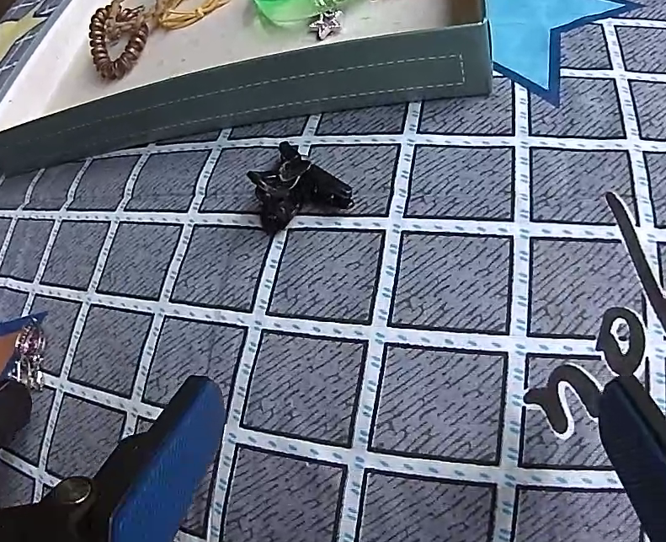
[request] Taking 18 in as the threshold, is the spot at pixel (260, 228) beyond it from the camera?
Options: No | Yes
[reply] No
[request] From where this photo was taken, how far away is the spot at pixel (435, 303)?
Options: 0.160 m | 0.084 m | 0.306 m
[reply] 0.160 m
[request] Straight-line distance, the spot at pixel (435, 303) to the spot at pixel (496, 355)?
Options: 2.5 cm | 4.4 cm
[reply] 2.5 cm
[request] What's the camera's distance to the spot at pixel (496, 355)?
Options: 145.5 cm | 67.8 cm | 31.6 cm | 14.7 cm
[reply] 14.7 cm
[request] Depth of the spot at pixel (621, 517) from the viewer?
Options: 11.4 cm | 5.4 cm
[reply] 11.4 cm
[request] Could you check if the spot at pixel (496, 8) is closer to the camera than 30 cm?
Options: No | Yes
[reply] Yes
